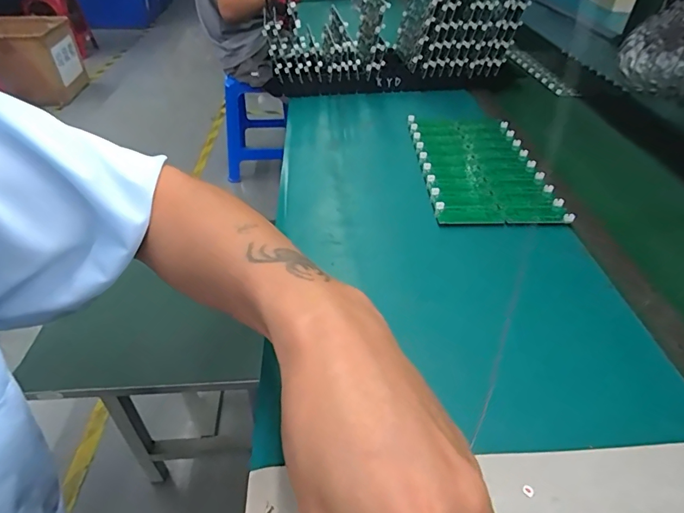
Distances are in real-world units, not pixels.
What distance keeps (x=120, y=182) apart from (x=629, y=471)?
36.0 cm

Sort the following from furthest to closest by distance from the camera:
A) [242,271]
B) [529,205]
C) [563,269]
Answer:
[529,205] → [563,269] → [242,271]

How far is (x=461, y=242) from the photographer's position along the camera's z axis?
1.459 ft

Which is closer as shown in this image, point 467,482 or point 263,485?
point 467,482

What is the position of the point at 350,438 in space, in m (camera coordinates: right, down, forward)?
(0.003, 0.068, 0.162)

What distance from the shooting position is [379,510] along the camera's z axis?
14.9 cm

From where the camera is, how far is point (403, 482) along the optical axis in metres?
0.153

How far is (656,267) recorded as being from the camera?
413 millimetres

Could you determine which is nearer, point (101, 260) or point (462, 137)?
point (101, 260)

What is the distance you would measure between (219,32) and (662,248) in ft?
5.262

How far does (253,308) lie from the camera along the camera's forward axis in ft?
0.737

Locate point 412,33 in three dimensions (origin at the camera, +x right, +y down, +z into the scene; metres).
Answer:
(0.117, -0.369, 0.719)

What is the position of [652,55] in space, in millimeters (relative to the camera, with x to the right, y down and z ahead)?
(389, -252, 545)

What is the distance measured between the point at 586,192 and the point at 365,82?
0.377 metres

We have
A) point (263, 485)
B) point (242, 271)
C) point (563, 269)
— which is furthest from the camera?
point (563, 269)

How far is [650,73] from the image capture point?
55.0cm

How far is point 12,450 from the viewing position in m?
0.239

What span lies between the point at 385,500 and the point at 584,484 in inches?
6.72

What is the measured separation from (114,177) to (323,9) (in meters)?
1.274

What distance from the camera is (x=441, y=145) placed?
58.2 cm

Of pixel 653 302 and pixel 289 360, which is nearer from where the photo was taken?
pixel 289 360

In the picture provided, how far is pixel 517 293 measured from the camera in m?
0.419

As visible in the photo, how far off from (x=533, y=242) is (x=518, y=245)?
0.015 m
